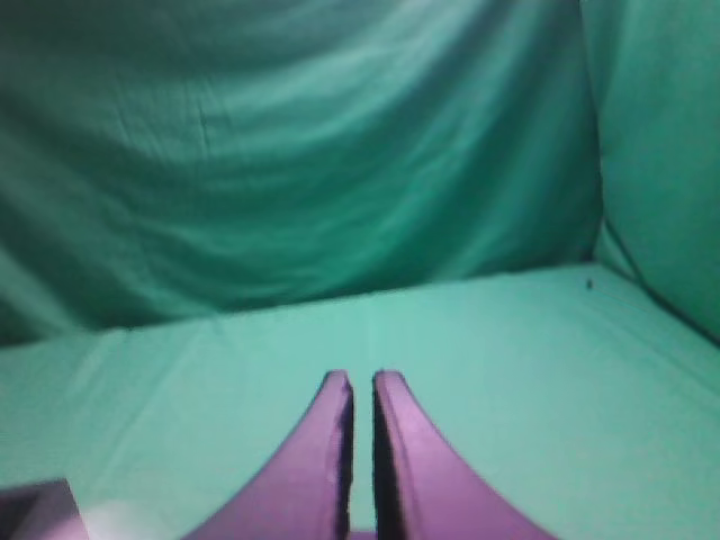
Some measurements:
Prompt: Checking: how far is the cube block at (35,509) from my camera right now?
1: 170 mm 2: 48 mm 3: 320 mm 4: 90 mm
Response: 3

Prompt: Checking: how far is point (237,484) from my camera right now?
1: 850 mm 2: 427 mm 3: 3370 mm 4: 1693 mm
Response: 2

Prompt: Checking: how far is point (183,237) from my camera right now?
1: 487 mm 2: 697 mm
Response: 2

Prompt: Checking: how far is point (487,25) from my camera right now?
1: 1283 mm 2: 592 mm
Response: 2

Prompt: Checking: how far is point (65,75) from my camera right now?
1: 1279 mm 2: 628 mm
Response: 2

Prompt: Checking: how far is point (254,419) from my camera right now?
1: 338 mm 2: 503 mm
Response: 2

